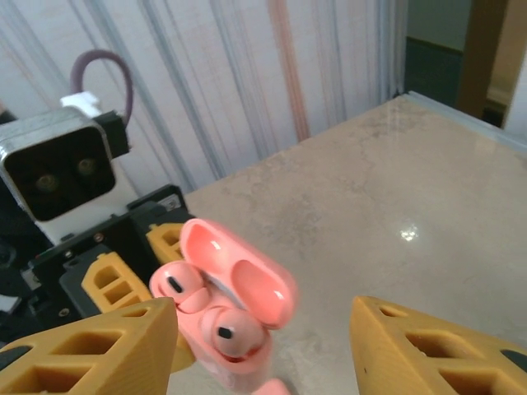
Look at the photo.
Compared with the earbud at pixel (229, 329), the jaws are further to the right in the image.
camera-frame move from the pink case at pixel (244, 275) to the earbud at pixel (229, 329): 0.4 cm left, 1.6 cm down and 1.2 cm back
